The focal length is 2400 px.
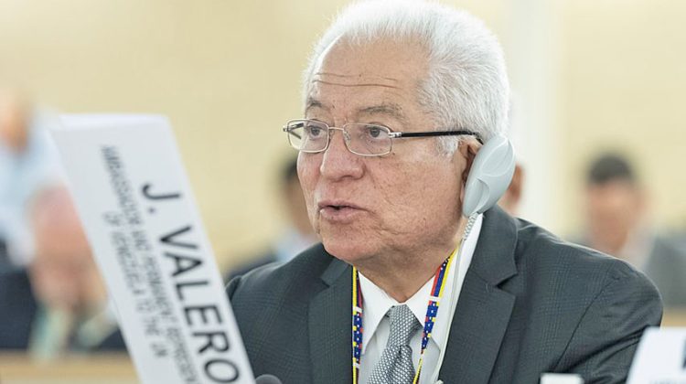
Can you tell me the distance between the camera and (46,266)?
36.3 ft

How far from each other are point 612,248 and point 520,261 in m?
8.52

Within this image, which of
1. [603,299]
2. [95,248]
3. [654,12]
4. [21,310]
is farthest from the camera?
[654,12]

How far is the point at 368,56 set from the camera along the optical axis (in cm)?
458

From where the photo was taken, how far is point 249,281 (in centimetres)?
536

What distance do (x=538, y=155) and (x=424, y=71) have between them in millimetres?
8039

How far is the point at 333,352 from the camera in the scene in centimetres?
483

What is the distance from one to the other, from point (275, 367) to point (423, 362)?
1.30 ft

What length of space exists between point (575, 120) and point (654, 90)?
0.61 meters

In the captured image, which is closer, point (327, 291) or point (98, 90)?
point (327, 291)

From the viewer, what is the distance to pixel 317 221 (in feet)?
15.2

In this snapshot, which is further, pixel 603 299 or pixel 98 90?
pixel 98 90

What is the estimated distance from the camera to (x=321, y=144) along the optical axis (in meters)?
4.64

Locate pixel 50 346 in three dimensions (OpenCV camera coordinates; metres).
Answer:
(-1.26, 0.66, 10.34)

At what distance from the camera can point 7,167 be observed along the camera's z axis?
54.3 feet

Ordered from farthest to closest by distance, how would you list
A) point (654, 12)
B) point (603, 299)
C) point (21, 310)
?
point (654, 12)
point (21, 310)
point (603, 299)

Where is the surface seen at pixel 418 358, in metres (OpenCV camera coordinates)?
(0.15, 0.33, 4.68)

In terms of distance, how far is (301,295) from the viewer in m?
5.16

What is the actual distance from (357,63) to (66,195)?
25.3ft

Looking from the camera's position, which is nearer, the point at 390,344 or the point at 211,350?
the point at 211,350

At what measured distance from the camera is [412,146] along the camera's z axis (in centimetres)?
458

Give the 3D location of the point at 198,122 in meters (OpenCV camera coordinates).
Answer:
(-1.02, -0.49, 16.89)

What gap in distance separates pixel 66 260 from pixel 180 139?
5.85 metres
